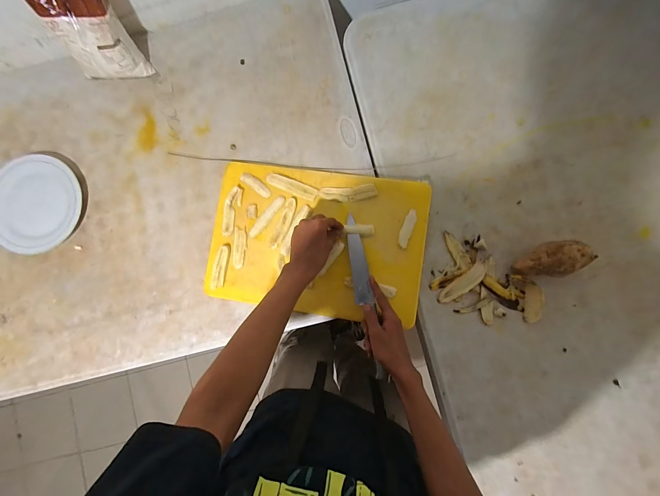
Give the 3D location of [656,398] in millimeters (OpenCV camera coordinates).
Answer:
(633, 292, 541)

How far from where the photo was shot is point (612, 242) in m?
0.568

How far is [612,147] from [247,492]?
858 mm

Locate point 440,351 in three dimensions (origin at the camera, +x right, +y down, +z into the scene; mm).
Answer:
(224, 209, 564)

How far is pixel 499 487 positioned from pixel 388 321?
1.312 feet

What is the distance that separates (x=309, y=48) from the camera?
24.18 inches

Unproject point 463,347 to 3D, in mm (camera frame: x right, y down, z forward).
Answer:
(268, 201, 562)

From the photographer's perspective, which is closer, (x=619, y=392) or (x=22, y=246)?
(x=619, y=392)

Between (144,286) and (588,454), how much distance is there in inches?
38.01

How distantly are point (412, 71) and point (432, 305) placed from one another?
500 millimetres

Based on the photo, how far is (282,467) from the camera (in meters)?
0.343

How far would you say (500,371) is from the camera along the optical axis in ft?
1.827

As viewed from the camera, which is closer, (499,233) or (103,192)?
(499,233)

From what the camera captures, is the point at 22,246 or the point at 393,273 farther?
the point at 22,246

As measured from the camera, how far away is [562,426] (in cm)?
54.7

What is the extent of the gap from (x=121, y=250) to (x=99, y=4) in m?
0.473

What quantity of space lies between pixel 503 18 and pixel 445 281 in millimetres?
579

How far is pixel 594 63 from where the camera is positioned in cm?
59.7

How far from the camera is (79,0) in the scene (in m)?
0.517

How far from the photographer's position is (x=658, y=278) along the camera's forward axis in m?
0.563

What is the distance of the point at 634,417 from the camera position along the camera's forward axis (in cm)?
54.0
